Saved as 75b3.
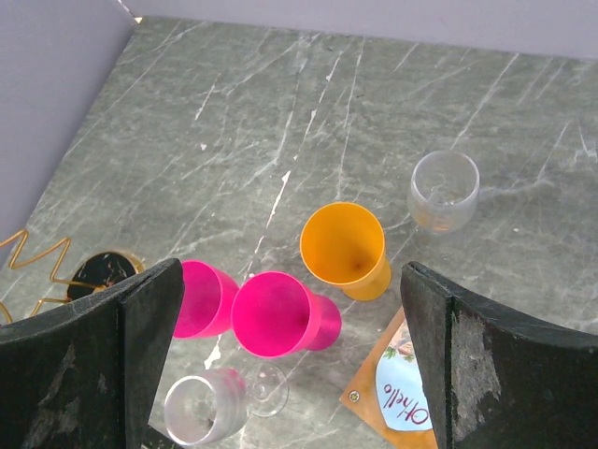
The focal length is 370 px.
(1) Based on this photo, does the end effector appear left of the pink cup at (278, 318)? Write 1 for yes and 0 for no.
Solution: 0
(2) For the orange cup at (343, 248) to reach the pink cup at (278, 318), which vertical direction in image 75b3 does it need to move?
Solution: down
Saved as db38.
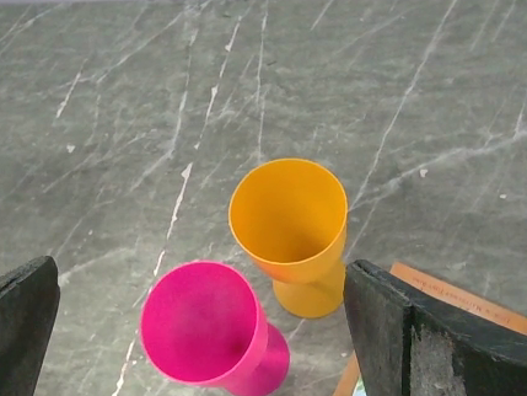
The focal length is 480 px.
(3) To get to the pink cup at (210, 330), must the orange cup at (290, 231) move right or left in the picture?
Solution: left
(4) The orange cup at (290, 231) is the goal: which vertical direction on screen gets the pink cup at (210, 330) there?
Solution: up
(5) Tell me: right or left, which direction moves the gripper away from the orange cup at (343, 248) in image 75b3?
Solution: left
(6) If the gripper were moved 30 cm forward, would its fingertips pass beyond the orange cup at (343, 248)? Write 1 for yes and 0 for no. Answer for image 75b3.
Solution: 1
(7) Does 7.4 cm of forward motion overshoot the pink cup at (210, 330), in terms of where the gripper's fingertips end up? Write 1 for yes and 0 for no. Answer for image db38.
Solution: 0
